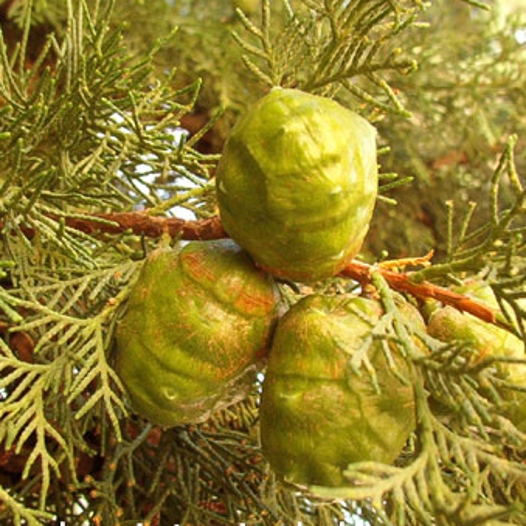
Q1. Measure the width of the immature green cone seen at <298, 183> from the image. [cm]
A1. 2.6 centimetres

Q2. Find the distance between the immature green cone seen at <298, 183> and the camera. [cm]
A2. 17.4 centimetres

